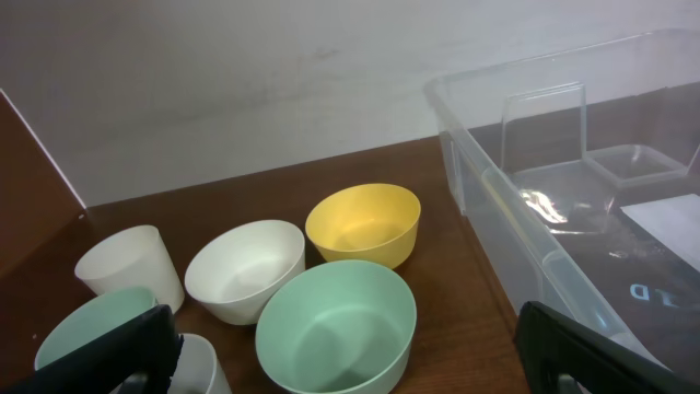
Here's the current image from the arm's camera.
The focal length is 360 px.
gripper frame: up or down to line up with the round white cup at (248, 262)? Down.
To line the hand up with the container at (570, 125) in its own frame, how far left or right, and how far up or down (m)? Right: 0.269m and down: 0.038m.
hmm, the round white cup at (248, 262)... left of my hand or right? Left.
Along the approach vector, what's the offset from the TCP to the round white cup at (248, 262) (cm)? Around 25.0cm.
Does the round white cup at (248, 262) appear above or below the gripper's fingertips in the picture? Above.
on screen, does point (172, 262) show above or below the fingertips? Above.
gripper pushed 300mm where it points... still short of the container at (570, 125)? Yes.
